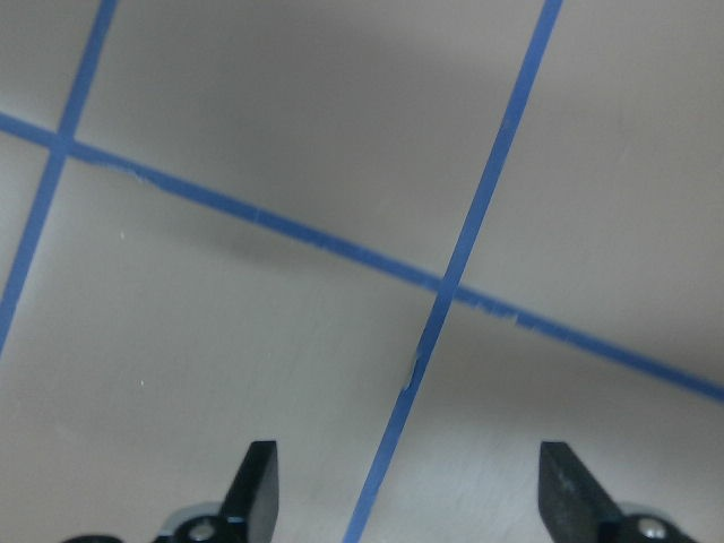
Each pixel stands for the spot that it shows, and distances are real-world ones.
> Determine the distance from the spot at (682, 511) to the spot at (593, 242). Reply in plain English.
Straight line: 197 mm.
> Depth-wise, the spot at (258, 482) or the spot at (163, 445): which comes first? Reply in plain English.
Going with the spot at (258, 482).
> What's the z-distance of the spot at (496, 41) from the camera? Reply in plain English.
328 mm from the camera.
> Quick one: depth of the spot at (380, 447)? Reply in plain English.
The spot at (380, 447) sits about 340 mm away.
> Camera-to-spot at (593, 242) range? Reply in plain English.
Around 340 mm.
> Estimate the camera's range to the spot at (682, 511). Reply in plain English.
357 mm or so.
> Let me know whether the spot at (184, 230) is farther from the camera than 800 mm. Return a boolean.
false
